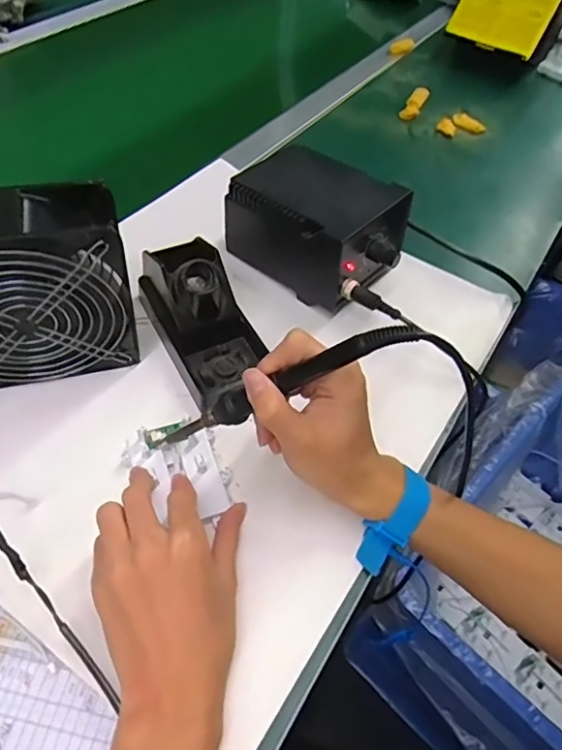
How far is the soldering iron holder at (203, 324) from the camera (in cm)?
46.5
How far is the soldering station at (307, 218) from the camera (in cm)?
53.9
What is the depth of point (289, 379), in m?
0.33
